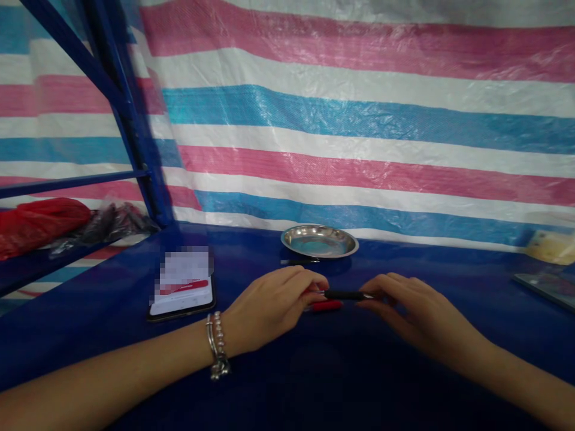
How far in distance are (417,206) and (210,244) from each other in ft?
1.708

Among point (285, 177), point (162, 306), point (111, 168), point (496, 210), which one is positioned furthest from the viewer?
point (111, 168)

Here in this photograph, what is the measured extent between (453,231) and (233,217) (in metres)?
0.537

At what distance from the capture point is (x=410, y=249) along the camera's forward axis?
0.520m

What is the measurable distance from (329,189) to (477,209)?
332mm

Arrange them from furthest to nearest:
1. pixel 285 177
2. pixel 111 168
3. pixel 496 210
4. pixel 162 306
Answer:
pixel 111 168 → pixel 496 210 → pixel 285 177 → pixel 162 306

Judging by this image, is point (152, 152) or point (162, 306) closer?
point (162, 306)

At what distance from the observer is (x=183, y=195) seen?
0.472 metres

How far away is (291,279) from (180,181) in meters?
0.413

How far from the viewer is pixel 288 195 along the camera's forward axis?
0.427 m

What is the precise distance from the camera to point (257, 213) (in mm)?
481

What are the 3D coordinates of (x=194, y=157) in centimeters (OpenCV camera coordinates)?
(-21.2, -17.4, 44.1)

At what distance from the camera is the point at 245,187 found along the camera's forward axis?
1.523 feet

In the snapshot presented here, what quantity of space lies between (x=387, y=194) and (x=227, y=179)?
0.359m

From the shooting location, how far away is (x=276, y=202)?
1.435 feet

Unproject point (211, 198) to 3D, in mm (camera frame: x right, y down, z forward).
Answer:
(-191, -56, 486)

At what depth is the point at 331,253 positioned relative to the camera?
1.242 feet

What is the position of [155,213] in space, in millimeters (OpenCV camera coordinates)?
(-332, -8, 481)

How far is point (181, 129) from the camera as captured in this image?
1.376 ft

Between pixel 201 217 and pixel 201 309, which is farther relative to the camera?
pixel 201 217

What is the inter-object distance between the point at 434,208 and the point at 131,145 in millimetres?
674

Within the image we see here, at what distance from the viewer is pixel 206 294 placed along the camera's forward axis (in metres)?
0.253

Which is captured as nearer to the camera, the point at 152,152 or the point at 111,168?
the point at 152,152
